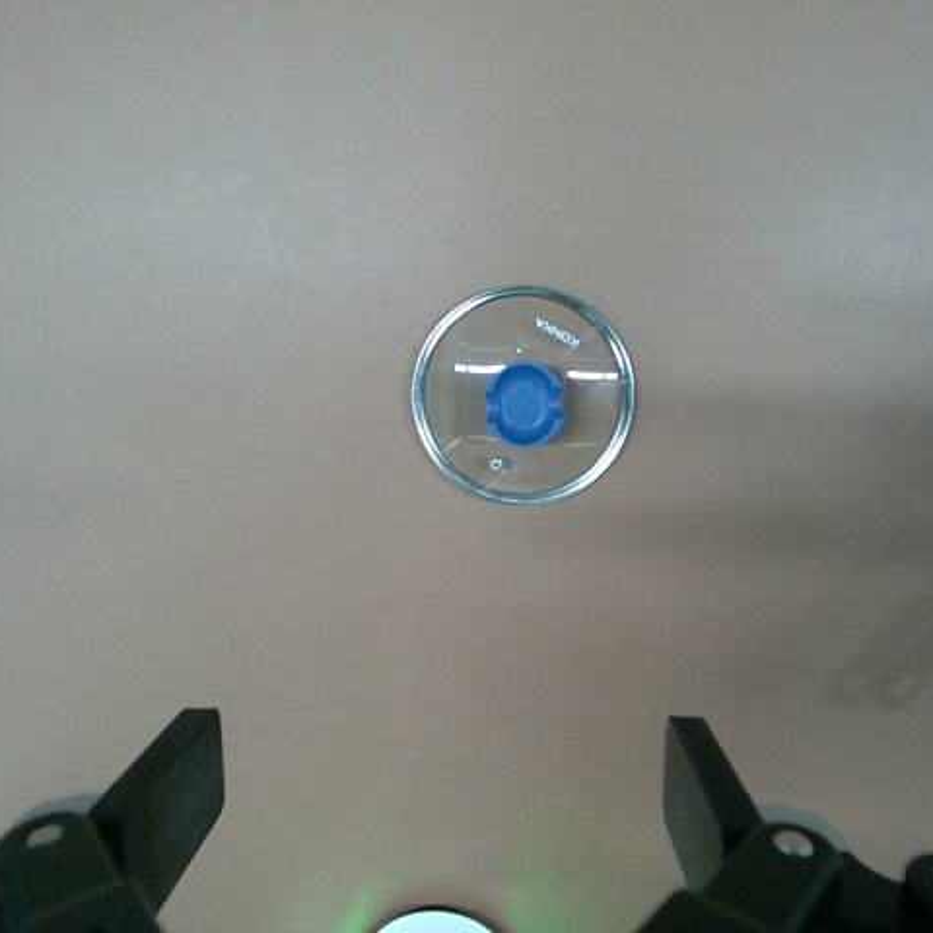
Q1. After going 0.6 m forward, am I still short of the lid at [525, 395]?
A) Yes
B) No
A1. B)

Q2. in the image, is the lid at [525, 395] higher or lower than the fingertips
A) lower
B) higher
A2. B)

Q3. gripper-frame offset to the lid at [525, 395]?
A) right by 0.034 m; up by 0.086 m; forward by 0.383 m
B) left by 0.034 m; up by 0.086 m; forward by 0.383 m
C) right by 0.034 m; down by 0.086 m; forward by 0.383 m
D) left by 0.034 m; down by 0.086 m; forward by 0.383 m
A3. A)

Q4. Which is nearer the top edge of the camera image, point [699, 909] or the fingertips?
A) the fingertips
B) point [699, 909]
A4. A)

